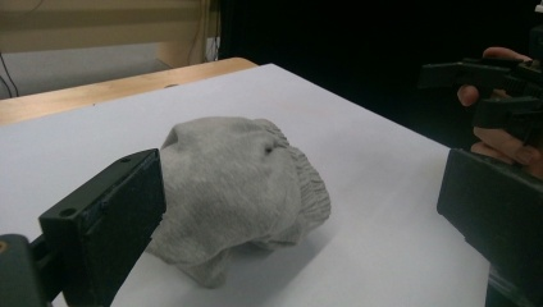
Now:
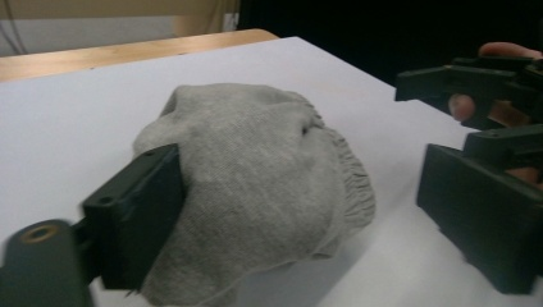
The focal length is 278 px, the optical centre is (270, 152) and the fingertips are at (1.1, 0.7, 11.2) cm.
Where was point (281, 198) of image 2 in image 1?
[249, 193]
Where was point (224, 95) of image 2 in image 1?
[209, 129]
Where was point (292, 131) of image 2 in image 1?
[256, 151]
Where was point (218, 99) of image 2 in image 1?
[205, 133]
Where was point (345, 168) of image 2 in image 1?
[303, 176]
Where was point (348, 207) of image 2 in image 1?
[308, 206]
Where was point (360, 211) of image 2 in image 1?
[317, 209]
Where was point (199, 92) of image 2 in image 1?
[191, 129]
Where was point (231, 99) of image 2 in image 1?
[214, 132]
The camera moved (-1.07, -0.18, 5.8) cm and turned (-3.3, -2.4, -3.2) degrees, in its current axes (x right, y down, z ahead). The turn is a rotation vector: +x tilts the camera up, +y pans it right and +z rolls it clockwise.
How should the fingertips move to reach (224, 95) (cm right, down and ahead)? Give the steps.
Match in image 1: (209, 129)
Lens distortion: small
Corrected for the turn = (209, 129) rotated by (3.3, 2.4, 3.2) degrees = (223, 110)
Parallax in y = 110 - 95 = 15 px
Pixels from centre = 110 - 152 = -42 px
Depth = (focal length * move down - pixels from centre * move ahead) / parallax = (278 * (-0.18) - (-42) * 5.8) / 15 = (-50.04 - (-243.6)) / 15 = 193.56 / 15 = 12.9 cm
Right of the camera = (x - centre x) * depth / focal length = (224 - 270) * 12.9 / 278 = -2.1 cm
Down from the camera = (y - centre y) * depth / focal length = (95 - 152) * 12.9 / 278 = -2.6 cm
Offset = (right, down, depth) - fingertips = (-2.1, -2.6, 12.9) - (1.1, 0.7, 11.2) = (-3.2, -3.3, 1.7) cm
Between the fingers? no
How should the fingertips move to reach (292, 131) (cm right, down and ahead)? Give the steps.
Match in image 1: (256, 151)
Lens distortion: small
Corrected for the turn = (256, 151) rotated by (3.3, 2.4, 3.2) degrees = (268, 135)
Parallax in x = 268 - 292 = -24 px
Pixels from centre = 268 - 270 = -2 px
Depth = (focal length * move right - pixels from centre * move ahead) / parallax = (278 * (-1.07) - (-2) * 5.8) / (-24) = (-297.46 - (-11.6)) / (-24) = -285.86 / (-24) = 11.9 cm
Right of the camera = (x - centre x) * depth / focal length = (292 - 270) * 11.9 / 278 = 0.9 cm
Down from the camera = (y - centre y) * depth / focal length = (131 - 152) * 11.9 / 278 = -0.9 cm
Offset = (right, down, depth) - fingertips = (0.9, -0.9, 11.9) - (1.1, 0.7, 11.2) = (-0.2, -1.6, 0.7) cm
Between the fingers? maybe
